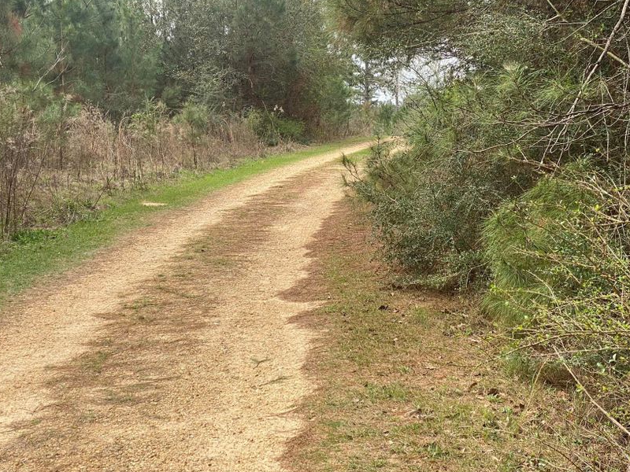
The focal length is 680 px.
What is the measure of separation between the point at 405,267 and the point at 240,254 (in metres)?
2.59

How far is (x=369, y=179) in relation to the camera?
353 inches

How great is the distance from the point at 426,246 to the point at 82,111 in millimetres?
11136

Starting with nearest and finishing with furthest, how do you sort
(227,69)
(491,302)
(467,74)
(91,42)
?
(491,302) → (467,74) → (91,42) → (227,69)

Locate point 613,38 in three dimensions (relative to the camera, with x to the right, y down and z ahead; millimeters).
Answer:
(2425, -1607, 5496)

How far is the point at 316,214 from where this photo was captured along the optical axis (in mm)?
12294

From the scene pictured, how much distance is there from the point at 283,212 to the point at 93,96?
11.3 meters

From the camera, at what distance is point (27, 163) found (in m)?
10.8

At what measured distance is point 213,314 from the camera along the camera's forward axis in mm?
6936

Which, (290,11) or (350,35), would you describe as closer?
(350,35)

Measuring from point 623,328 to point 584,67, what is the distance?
11.3 ft

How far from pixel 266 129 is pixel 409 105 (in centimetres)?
1829

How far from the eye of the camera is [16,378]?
541 centimetres

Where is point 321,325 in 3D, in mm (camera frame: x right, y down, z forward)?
(65, 860, 6527)

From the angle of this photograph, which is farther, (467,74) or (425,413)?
(467,74)

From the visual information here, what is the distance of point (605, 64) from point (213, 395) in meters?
4.31

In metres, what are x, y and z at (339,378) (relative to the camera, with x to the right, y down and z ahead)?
(0.19, 1.11, 5.27)

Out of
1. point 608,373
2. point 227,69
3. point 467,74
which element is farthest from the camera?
point 227,69

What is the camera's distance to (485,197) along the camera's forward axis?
660cm

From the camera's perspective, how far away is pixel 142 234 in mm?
10661

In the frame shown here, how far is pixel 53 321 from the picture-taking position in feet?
22.3

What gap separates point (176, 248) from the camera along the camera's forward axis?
971 cm

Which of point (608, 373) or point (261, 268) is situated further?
point (261, 268)
